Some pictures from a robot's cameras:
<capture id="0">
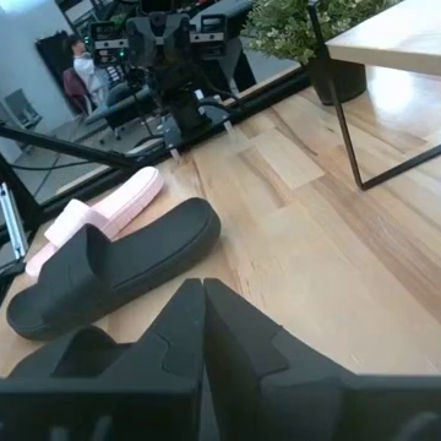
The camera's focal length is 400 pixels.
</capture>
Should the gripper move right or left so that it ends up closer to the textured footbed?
left

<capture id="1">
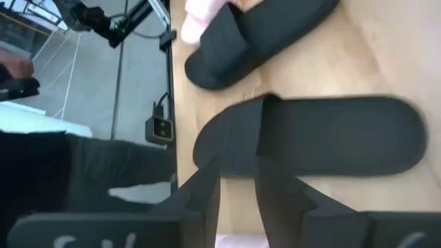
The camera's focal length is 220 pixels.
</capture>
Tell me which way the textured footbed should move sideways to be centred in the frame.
left

